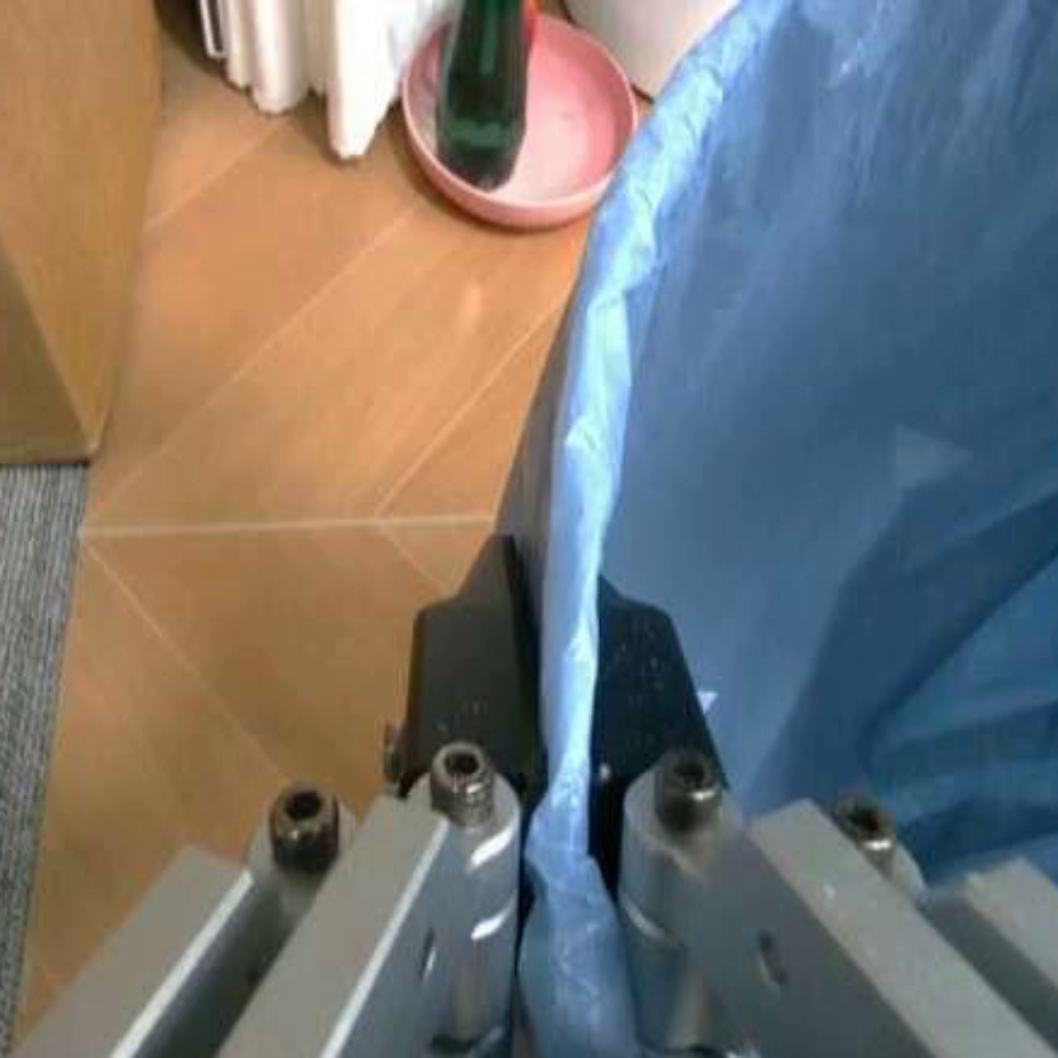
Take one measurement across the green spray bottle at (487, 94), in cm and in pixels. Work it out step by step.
Real size ≈ 7.0 cm
Edge pixels: (442, 92), (526, 96)
Apparent size = √((526 - 442)² + (96 - 92)²) = 84 px
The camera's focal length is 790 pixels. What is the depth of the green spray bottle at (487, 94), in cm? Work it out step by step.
Depth = focal length · real size / apparent size = 790 · 7.0 / 84 = 65.8 cm
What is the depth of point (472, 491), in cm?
56.9
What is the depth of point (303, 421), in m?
0.580
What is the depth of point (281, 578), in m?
0.531
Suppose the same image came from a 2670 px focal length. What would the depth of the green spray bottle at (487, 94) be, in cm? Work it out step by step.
Depth = focal length · real size / apparent size = 2670 · 7.0 / 84 = 222.5 cm
